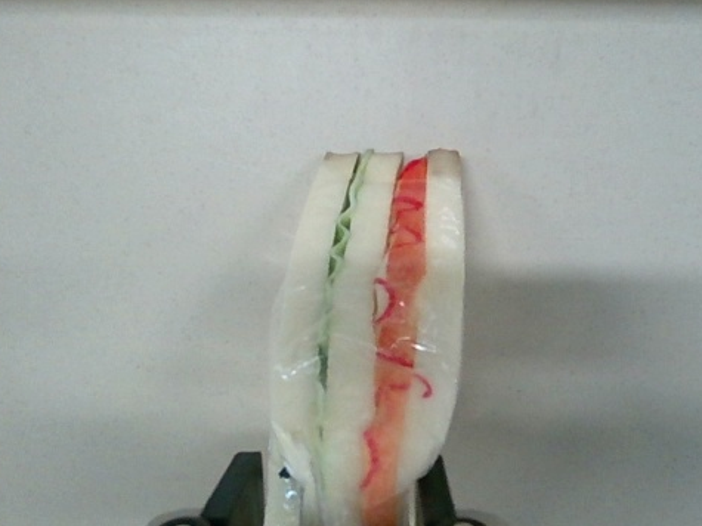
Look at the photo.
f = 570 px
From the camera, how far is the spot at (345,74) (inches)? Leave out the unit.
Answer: 7.7
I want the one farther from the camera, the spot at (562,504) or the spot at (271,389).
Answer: spot at (562,504)
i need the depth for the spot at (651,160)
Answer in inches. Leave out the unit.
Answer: 7.4
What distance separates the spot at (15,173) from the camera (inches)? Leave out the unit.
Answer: 8.4
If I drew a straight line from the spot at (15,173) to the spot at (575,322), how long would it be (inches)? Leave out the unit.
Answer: 8.2
